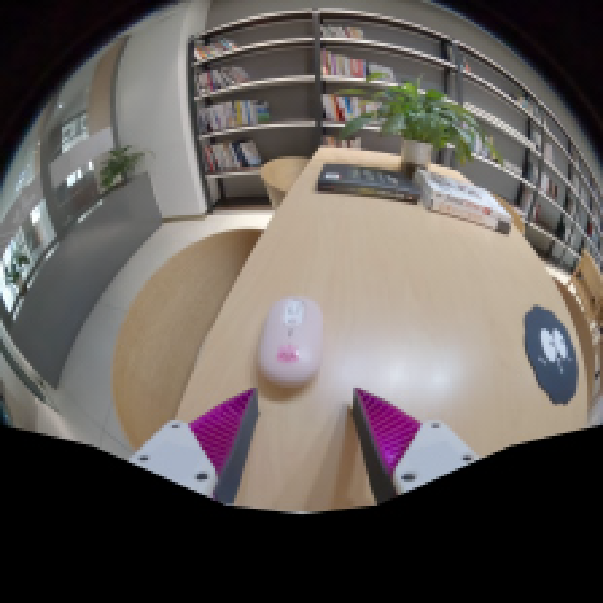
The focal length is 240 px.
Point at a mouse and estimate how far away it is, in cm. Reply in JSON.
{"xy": [292, 335], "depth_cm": 20.9}
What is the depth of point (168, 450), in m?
0.073
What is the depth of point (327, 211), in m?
0.442
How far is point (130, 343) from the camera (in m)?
0.288
